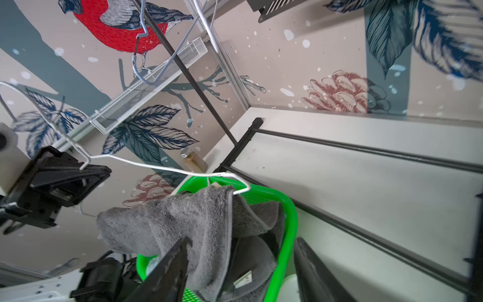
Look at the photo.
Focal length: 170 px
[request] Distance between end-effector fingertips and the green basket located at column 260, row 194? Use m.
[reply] Close to 0.284 m.
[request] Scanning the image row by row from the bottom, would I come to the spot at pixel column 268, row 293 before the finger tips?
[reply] Yes.
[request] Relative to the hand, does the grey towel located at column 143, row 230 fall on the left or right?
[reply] Left!
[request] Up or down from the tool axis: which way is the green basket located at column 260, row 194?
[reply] You'd move down.
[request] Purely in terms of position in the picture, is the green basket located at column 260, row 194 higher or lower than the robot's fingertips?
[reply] In the picture, the green basket located at column 260, row 194 appears higher than the robot's fingertips.
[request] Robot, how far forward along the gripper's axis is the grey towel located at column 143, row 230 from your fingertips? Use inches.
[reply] Looks like 5.3 in.
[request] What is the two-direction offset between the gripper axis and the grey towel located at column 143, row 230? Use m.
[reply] You'd move 0.164 m left and 0.152 m down.
